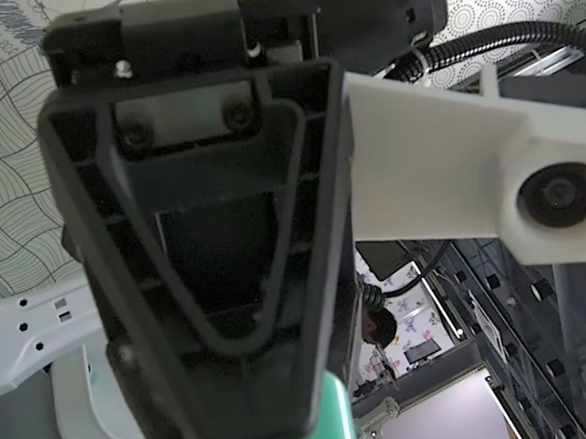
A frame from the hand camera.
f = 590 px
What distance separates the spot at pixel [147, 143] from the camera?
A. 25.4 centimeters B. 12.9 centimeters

B.

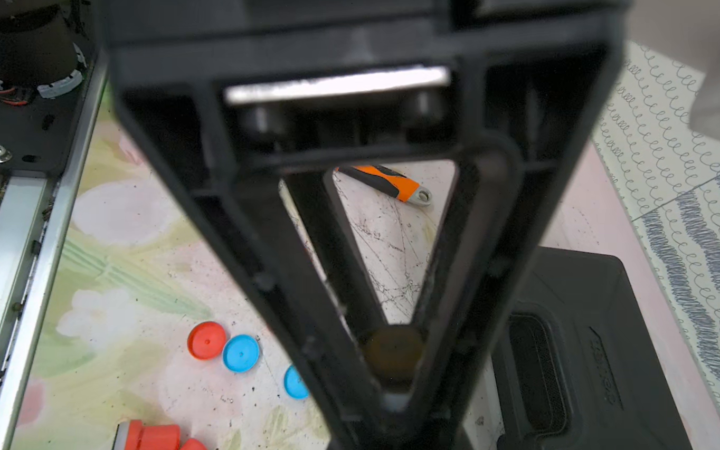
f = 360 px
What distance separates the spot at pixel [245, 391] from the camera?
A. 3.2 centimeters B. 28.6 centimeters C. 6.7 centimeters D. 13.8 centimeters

B.

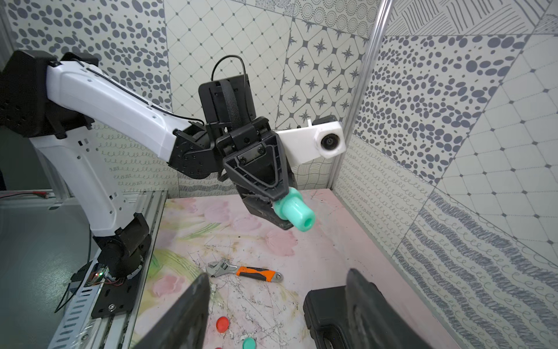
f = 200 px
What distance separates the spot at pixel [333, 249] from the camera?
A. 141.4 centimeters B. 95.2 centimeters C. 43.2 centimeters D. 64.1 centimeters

D.

